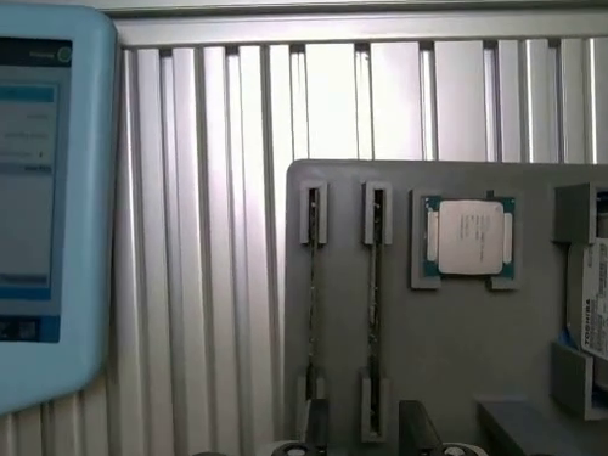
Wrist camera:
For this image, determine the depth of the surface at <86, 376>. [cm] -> about 26.3 cm
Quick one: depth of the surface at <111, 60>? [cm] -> about 27.4 cm
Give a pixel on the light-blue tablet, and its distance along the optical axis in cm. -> <12, 203>, 27.0 cm
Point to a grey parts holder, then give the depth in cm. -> <341, 180>, 28.6 cm
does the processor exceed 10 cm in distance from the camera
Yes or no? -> yes
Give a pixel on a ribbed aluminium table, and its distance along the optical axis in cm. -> <207, 240>, 29.9 cm
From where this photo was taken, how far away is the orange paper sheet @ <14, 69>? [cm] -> no orange paper sheet in this image
